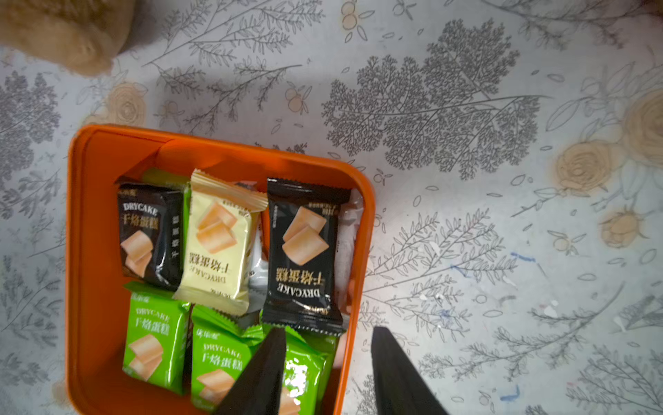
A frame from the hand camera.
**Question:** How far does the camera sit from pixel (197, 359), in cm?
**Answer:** 16.3 cm

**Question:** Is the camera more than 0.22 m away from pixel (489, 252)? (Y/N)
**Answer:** N

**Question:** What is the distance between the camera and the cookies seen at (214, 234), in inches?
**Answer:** 6.0 in

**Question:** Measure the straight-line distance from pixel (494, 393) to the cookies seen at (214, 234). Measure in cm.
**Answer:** 21.0 cm

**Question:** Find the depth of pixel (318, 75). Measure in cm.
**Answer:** 16.0 cm

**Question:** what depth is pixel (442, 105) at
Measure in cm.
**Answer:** 14.5 cm

